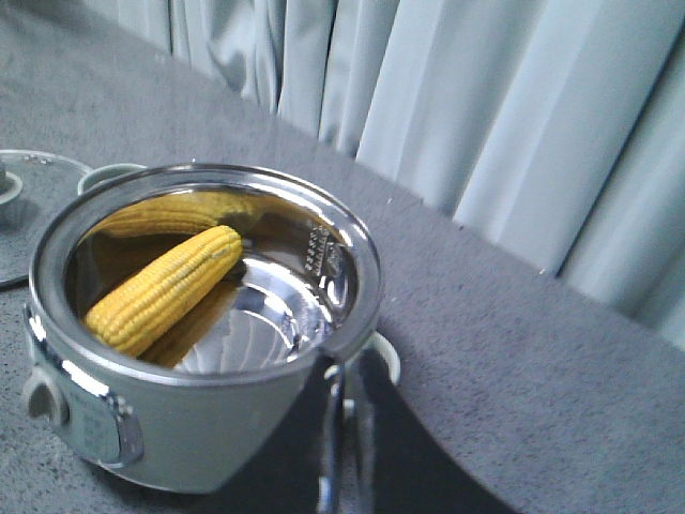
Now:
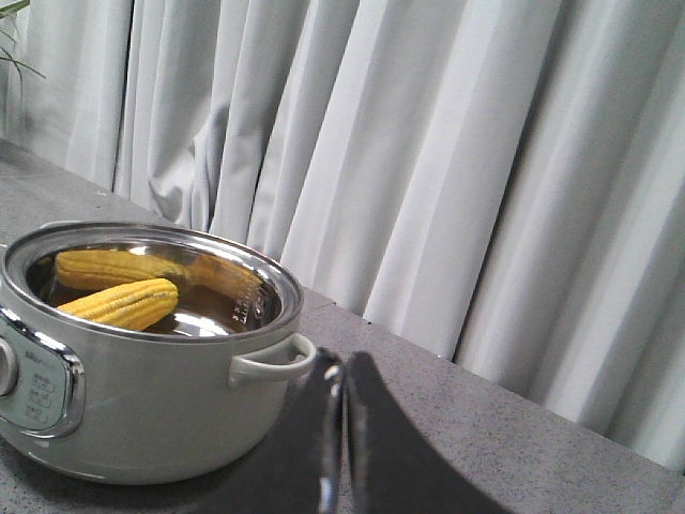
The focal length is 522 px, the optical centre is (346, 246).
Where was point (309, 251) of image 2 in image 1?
[392, 138]
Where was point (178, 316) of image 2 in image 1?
[245, 261]
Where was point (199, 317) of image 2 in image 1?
[269, 262]
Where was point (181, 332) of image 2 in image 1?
[250, 284]
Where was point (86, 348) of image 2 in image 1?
[130, 395]
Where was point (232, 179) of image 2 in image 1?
[299, 45]
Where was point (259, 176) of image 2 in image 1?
[331, 37]
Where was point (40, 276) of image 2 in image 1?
[82, 259]
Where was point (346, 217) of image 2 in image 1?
[437, 101]
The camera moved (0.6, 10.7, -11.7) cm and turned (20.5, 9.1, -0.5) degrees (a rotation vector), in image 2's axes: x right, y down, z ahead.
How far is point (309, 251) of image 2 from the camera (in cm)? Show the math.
Same point in image 1: (392, 138)
Lens distortion: small
Without the rotation = (392, 138) rotated by (-20.5, -9.1, 0.5) degrees = (308, 327)
Shift in y = 327 − 251 = 76 px
Pixels from centre = 327 − 246 = 81 px
Depth = (focal length × move down − pixels from centre × move ahead) / shift = (522 × 10.7 − 81 × (-11.7)) / 76 = (5585.4 − (-947.7)) / 76 = 6533.1 / 76 = 86.0 cm
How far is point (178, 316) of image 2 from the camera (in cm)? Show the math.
Same point in image 1: (245, 261)
Lens distortion: small
Without the rotation = (245, 261) rotated by (-20.5, -9.1, 0.5) degrees = (141, 463)
Shift in y = 463 − 316 = 147 px
Pixels from centre = 463 − 246 = 217 px
Depth = (focal length × move down − pixels from centre × move ahead) / shift = (522 × 10.7 − 217 × (-11.7)) / 147 = (5585.4 − (-2538.9)) / 147 = 8124.3 / 147 = 55.3 cm
